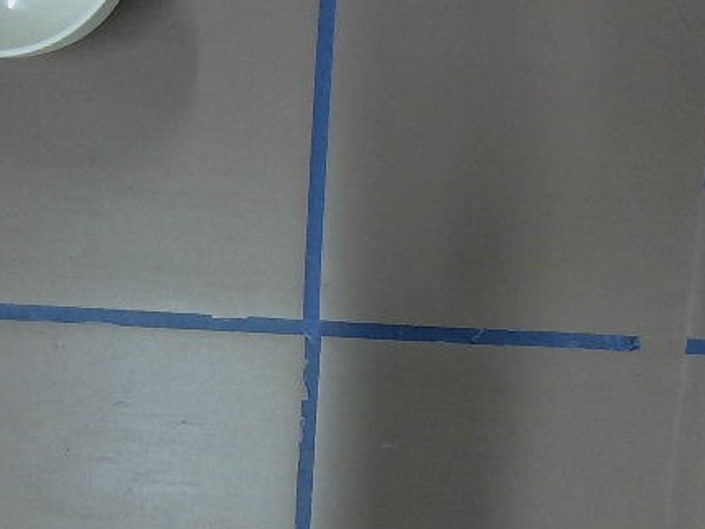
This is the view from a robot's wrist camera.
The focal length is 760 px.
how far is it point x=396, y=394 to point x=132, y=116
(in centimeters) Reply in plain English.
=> My estimate is 23.7 centimetres.
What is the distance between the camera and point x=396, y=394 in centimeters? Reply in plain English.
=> 48.3 centimetres.
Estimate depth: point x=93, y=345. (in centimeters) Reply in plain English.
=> About 47.8 centimetres from the camera.
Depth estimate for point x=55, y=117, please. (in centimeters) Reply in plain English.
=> It's 47.0 centimetres away.
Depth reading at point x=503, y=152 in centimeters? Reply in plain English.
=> Estimated at 47.5 centimetres.
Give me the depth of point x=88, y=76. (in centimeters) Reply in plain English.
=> It's roughly 46.9 centimetres from the lens.
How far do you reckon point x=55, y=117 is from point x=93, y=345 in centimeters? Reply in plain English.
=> Estimated: 14.1 centimetres.
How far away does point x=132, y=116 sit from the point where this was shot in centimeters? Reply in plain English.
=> Approximately 47.1 centimetres.
